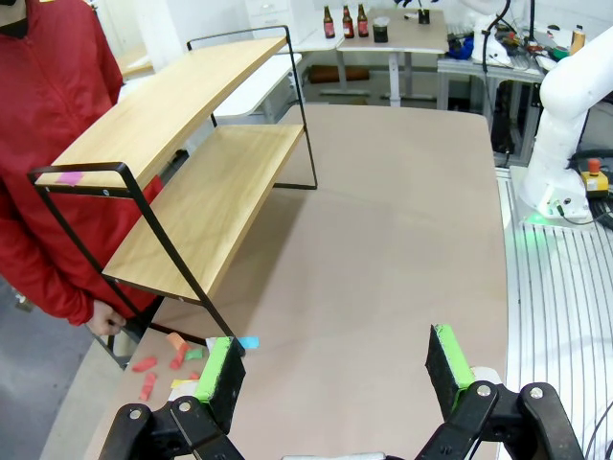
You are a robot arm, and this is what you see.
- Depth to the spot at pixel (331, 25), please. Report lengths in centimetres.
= 182.1
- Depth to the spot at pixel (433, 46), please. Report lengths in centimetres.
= 163.2
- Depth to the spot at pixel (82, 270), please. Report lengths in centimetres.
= 59.6
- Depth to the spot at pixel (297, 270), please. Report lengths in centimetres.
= 61.6
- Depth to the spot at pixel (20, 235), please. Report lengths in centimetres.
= 47.2
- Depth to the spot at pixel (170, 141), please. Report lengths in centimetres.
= 30.5
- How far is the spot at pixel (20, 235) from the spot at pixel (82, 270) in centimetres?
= 15.7
